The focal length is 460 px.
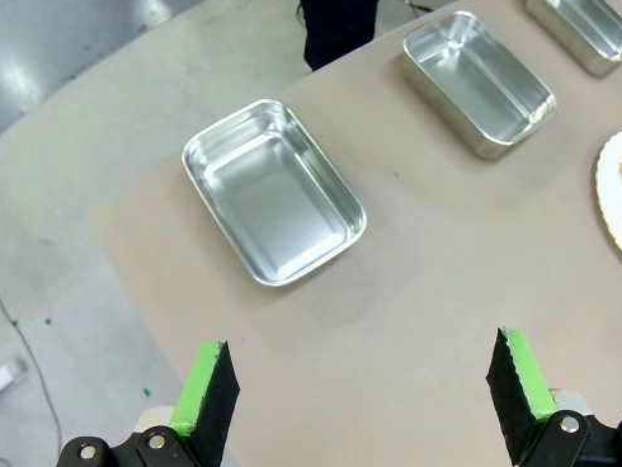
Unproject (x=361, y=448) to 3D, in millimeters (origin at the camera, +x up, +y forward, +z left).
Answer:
(-212, 419, -49)

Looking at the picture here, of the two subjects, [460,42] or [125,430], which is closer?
[460,42]

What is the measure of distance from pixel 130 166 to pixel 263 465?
132.8cm

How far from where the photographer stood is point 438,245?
0.488 meters

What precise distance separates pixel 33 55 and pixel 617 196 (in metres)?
2.135

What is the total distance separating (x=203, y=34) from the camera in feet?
5.558

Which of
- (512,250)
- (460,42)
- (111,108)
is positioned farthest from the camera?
(111,108)

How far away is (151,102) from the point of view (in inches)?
62.77

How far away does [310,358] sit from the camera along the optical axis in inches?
17.62

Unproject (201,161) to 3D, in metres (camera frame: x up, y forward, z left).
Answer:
(0.076, 0.479, 0.117)

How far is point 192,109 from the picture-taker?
5.201 ft

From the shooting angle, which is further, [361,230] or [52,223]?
[52,223]

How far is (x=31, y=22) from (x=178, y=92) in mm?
970

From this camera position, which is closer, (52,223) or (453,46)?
(453,46)

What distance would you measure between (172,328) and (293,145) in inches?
9.27

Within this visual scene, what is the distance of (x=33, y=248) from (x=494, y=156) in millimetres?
1499

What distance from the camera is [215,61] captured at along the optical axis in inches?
65.02

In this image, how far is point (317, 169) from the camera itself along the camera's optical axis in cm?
48.4

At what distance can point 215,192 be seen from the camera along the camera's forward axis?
0.495 metres

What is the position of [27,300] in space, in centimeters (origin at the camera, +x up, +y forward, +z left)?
(-22.6, 135.0, 96.5)

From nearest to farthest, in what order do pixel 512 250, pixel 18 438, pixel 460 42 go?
pixel 512 250
pixel 460 42
pixel 18 438

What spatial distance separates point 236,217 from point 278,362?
0.519ft

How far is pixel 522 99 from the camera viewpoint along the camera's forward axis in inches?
20.66
